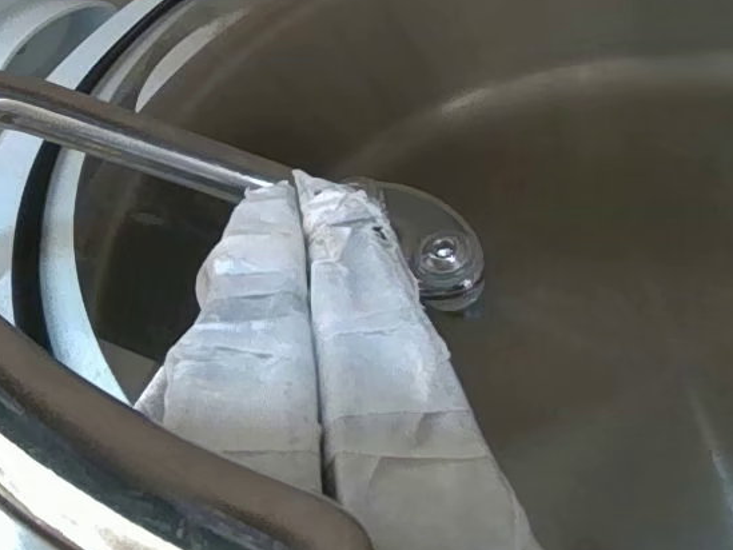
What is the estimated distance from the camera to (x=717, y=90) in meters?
0.31

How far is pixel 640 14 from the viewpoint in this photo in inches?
12.12

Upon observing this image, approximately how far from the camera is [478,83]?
31.2 centimetres

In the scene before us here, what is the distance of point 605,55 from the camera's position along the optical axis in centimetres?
31.4

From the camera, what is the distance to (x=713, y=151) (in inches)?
11.87

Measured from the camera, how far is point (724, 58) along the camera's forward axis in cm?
30.8

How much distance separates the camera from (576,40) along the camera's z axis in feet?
1.02
